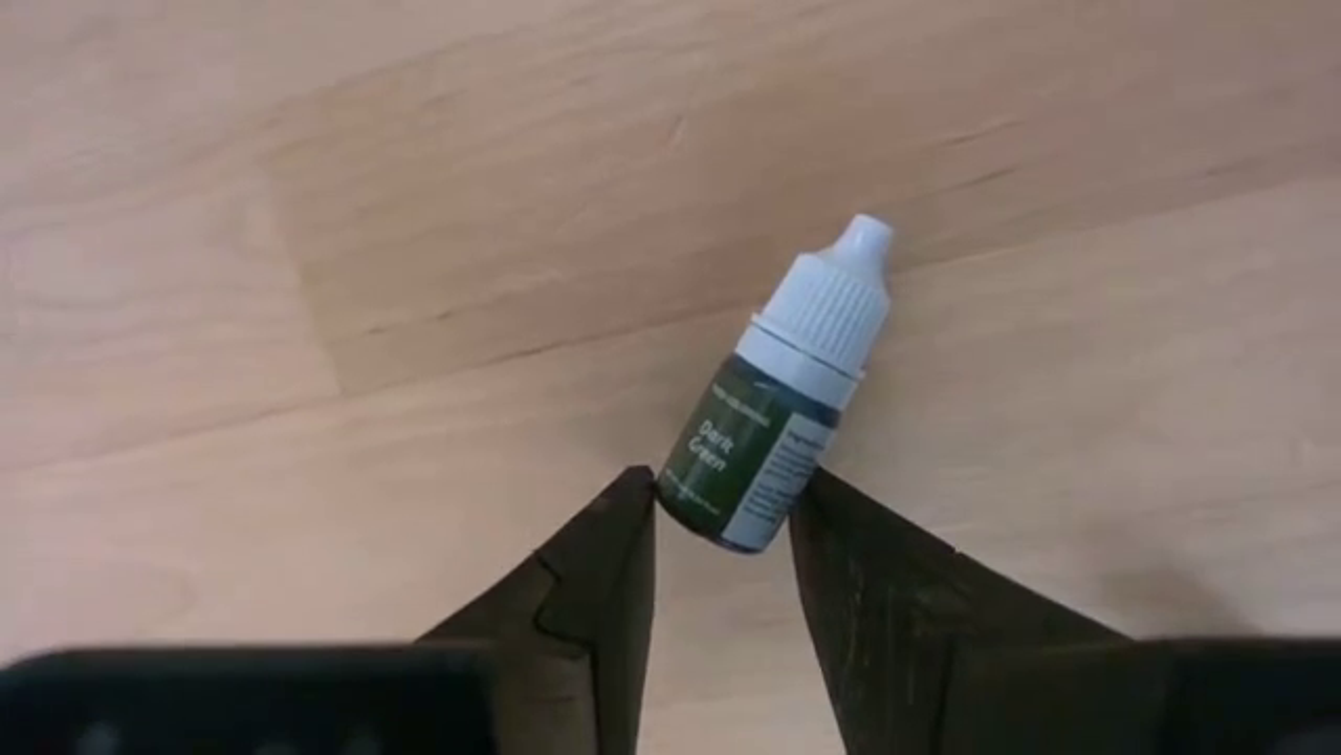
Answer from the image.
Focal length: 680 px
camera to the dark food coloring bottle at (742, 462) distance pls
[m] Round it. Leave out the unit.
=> 0.09
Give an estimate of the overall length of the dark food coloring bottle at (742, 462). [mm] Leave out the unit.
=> 51
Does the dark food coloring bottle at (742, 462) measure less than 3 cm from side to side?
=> yes
